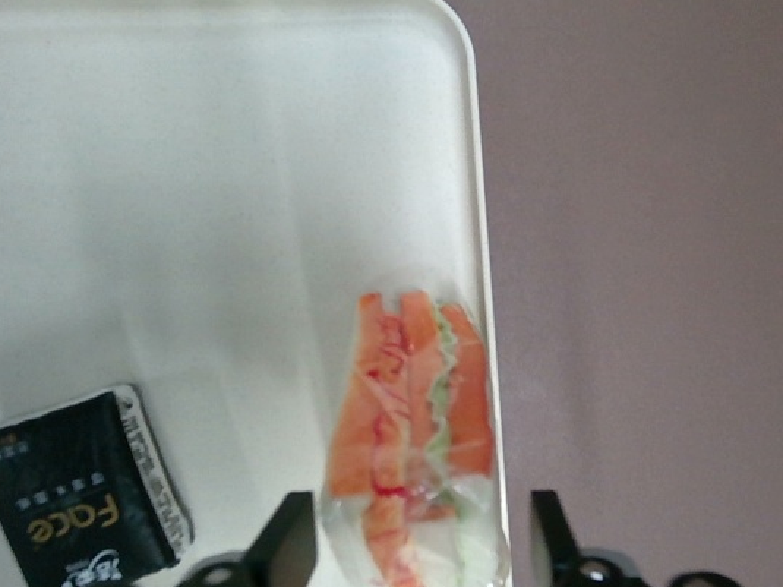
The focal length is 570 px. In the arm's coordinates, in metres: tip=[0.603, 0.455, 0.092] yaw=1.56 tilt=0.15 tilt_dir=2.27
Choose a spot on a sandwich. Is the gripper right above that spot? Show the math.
Sandwich: pixel (414, 448)
Where the gripper would land: (424, 495)
Gap right in the image ~ -0.002 m
Gap up in the image ~ 0.012 m
Image right, in the arm's axes = (cos(yaw), sin(yaw)) = (cos(1.56), sin(1.56)) = (0.011, 1.000)
Image up, in the arm's axes = (-sin(yaw), cos(yaw)) = (-1.000, 0.011)
Move = gap right * image right + gap up * image up = -0.002 * (0.011, 1.000) + 0.012 * (-1.000, 0.011) = (-0.012, -0.002) m
Target = tip + move = (0.603, 0.455) + (-0.012, -0.002) = (0.591, 0.453) m
Distance to move = sqrt((-0.012)**2 + (-0.002)**2) = 0.012 m
Lined up (within 0.02 m)? 0.012 < 0.02, so yes
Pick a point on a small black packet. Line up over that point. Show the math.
Small black packet: pixel (84, 499)
Where the gripper would land: (424, 495)
Gap right in the image ~ -0.125 m
Gap up in the image ~ -0.014 m
Image right, in the arm's axes = (cos(yaw), sin(yaw)) = (cos(1.56), sin(1.56)) = (0.011, 1.000)
Image up, in the arm's axes = (-sin(yaw), cos(yaw)) = (-1.000, 0.011)
Move = gap right * image right + gap up * image up = -0.125 * (0.011, 1.000) + (-0.014) * (-1.000, 0.011) = (0.013, -0.125) m
Target = tip + move = (0.603, 0.455) + (0.013, -0.125) = (0.616, 0.330) m
Distance to move = sqrt(0.013**2 + (-0.125)**2) = 0.126 m
Lined up before the move (within 0.02 m)? 0.126 >= 0.02, so no
